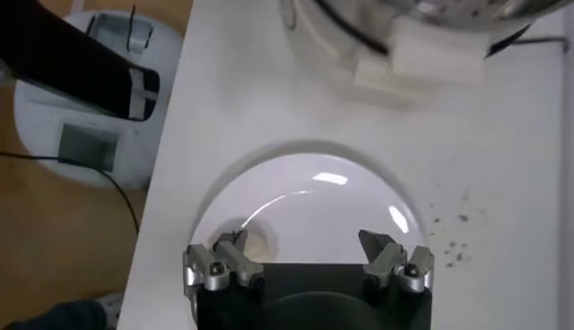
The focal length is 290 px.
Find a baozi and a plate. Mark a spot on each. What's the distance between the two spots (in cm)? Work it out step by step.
Baozi: at (256, 244), depth ≈ 38.9 cm
Plate: at (309, 201), depth ≈ 40.1 cm
Gap in the image plane ≈ 9.1 cm
Depth gap = 40.1 - 38.9 = 1.2 cm
Distance = sqrt(gap in the image plane^2 + depth gap^2) = sqrt(9.1^2 + 1.2^2) = 9.2 cm
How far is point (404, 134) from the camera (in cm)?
43.5
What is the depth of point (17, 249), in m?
1.055
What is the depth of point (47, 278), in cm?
105.1
